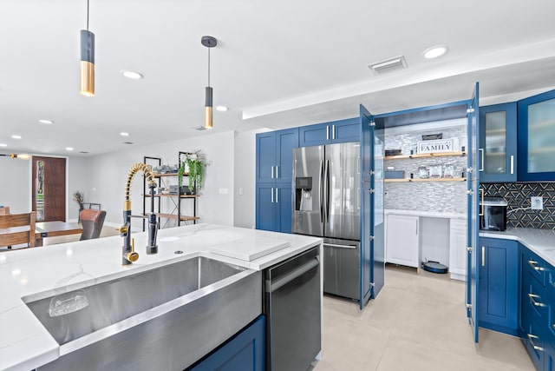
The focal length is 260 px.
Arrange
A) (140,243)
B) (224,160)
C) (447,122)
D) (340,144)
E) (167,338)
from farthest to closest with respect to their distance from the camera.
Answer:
1. (224,160)
2. (447,122)
3. (340,144)
4. (140,243)
5. (167,338)

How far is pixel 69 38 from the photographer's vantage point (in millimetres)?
2021

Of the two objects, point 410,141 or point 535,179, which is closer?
point 535,179

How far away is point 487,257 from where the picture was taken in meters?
2.30

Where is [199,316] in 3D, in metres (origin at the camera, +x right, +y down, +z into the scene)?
(-0.30, 0.50, 0.99)

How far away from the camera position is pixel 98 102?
11.6ft

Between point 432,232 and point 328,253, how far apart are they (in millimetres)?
2108

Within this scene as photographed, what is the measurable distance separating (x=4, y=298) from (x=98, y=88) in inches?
112

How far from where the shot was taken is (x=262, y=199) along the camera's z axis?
13.1 feet

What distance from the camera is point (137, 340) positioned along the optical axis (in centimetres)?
80

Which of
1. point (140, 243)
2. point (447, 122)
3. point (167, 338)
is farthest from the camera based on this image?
point (447, 122)

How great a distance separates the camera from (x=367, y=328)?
241 cm

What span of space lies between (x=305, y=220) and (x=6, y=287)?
2.65 meters

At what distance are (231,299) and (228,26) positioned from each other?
5.91 ft

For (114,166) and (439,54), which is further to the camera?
(114,166)

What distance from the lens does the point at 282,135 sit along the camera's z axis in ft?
12.3

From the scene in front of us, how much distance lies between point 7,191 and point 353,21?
10.6m

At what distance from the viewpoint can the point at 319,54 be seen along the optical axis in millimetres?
2252

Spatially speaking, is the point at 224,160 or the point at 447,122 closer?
the point at 447,122

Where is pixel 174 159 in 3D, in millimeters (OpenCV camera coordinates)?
(-2579, -653, 6473)

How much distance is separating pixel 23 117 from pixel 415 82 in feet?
19.1

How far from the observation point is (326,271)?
3.06m

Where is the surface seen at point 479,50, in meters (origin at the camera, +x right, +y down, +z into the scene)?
(1.68, -1.12, 2.14)
